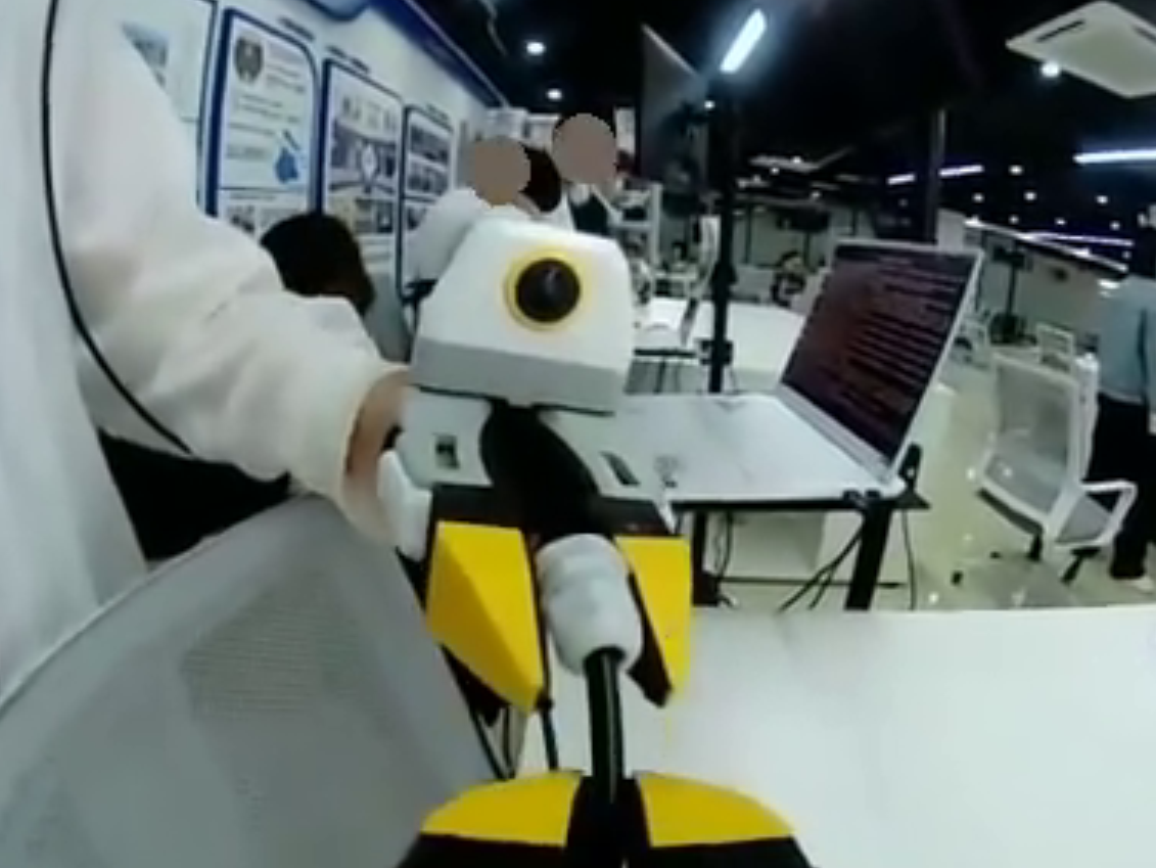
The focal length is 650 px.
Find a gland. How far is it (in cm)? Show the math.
Location: (581, 599)
Edges: (541, 611), (632, 598)
Apparent size = √((632 - 541)² + (611 - 598)²) = 92 px
Physical size ≈ 2.0 cm
Distance = focal length × physical size / apparent size = 650 × 2.0 / 92 = 14.1 cm
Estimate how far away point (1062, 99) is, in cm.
310.1
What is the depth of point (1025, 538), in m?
2.447
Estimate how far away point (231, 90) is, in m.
1.530
